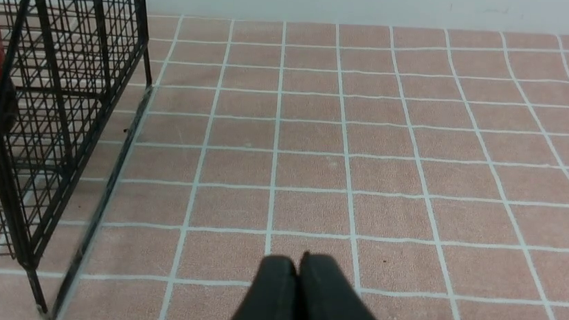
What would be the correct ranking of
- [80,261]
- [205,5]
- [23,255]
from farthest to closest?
[205,5], [80,261], [23,255]

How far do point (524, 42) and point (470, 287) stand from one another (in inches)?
13.09

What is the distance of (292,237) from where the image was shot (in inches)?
14.56

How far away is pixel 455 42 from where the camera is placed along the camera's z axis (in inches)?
23.15

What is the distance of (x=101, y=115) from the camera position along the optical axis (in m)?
0.416

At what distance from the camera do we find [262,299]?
0.315ft

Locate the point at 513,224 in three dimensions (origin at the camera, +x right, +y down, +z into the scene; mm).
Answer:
(138, 39, 381)

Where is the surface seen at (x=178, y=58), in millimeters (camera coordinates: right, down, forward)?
(-96, -92, 559)

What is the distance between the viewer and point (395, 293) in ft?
1.099

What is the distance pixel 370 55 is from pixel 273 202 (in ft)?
0.741

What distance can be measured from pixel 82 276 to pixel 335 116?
22.5 centimetres

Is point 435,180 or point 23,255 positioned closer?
point 23,255

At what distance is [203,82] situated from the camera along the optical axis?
0.522m

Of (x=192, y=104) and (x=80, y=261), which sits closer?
(x=80, y=261)

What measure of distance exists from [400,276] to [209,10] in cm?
37.1

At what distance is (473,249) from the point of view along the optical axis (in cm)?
36.3

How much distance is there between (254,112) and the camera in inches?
19.11

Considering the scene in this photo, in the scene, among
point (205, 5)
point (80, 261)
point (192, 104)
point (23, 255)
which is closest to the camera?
point (23, 255)

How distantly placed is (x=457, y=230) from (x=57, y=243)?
9.25 inches

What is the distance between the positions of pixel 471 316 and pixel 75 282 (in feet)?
0.685

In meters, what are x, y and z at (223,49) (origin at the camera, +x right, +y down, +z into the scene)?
(-0.056, -0.102, 0.572)

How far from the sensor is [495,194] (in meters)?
0.405

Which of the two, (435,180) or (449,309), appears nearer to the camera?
(449,309)
